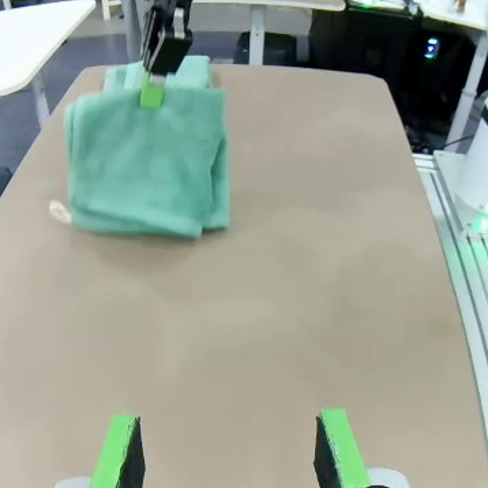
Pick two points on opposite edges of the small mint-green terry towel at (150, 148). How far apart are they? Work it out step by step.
Physical size ≈ 17.8 cm
Opposite edges: (68, 152), (226, 145)
Size in pixels = √((226 - 68)² + (152 - 145)²) = 158 px
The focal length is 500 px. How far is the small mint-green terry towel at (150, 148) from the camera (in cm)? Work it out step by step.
Depth = focal length × physical size / size in pixels = 500 × 17.8 / 158 = 56.3 cm
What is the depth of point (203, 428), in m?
0.441
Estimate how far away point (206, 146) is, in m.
0.532
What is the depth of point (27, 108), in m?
2.457
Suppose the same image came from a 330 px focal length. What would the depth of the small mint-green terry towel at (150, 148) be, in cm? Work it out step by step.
Depth = focal length × physical size / size in pixels = 330 × 17.8 / 158 = 37.2 cm
